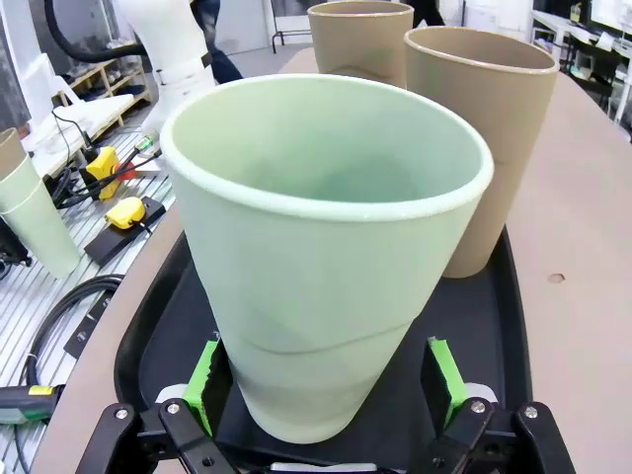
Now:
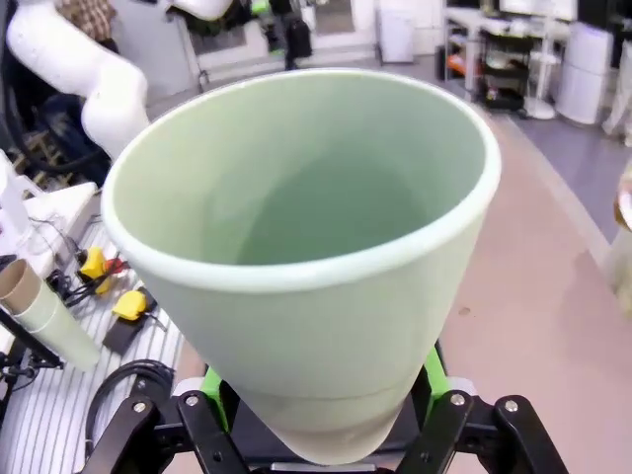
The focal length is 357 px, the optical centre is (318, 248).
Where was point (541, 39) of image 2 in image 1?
[628, 61]
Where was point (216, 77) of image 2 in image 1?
[292, 40]
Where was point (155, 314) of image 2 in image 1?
[152, 227]
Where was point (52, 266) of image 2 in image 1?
[63, 166]
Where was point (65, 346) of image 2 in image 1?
[36, 240]
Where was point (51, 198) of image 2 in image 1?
[87, 106]
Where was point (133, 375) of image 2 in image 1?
[103, 290]
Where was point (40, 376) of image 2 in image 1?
[14, 277]
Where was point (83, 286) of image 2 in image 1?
[86, 188]
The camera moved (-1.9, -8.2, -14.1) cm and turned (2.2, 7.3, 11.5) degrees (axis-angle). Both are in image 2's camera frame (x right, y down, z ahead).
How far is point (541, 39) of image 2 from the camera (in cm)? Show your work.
In image 1: (628, 61)
Lens distortion: too large to triangulate
Depth by eye ≈ 204.0 cm
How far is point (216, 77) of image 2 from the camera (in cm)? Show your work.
In image 1: (292, 40)
Lens distortion: too large to triangulate
Depth by eye ≈ 375.6 cm
